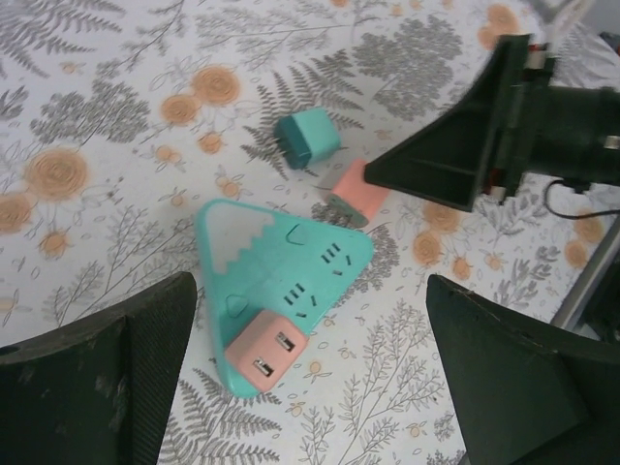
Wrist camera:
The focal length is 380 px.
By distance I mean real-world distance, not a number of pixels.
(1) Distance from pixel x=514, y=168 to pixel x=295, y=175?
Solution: 17.0 centimetres
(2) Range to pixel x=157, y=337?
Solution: 11.2 centimetres
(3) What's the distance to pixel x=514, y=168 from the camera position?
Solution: 23.2 centimetres
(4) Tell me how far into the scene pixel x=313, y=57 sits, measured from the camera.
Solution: 37.0 centimetres
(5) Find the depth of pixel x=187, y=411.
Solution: 26.4 centimetres
